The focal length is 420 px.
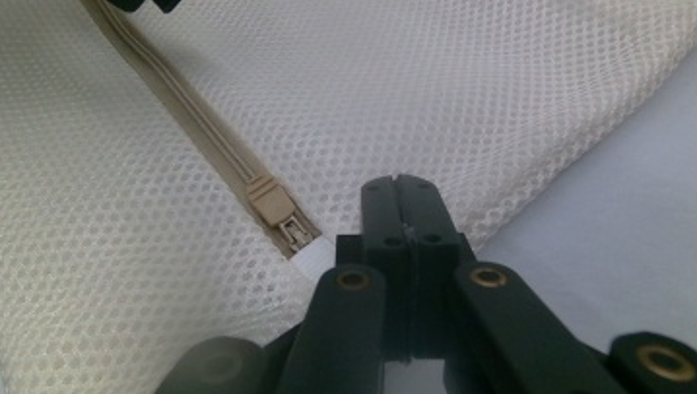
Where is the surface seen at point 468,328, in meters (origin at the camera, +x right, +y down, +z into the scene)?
(0.019, 0.020, 0.065)

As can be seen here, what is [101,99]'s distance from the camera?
0.561 feet

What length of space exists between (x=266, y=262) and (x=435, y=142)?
71 mm

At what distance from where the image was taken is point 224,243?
116mm

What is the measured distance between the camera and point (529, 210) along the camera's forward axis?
14.3 cm

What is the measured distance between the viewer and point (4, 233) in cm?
12.4

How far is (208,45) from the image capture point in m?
0.193

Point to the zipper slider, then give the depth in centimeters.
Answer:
[270, 204], 12.7 centimeters

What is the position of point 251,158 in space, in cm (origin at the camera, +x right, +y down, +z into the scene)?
(-3.3, -1.3, 14.5)

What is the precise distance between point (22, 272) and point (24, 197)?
36 mm

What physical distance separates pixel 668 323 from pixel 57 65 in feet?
0.821

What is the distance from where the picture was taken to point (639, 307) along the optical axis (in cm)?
13.0

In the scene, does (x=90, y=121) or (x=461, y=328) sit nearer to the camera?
(x=461, y=328)

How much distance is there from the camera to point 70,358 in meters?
0.093

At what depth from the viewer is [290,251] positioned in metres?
0.114

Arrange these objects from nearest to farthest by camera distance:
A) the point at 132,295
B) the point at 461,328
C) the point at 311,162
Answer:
the point at 461,328
the point at 132,295
the point at 311,162

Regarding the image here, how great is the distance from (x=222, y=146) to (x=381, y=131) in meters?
0.057
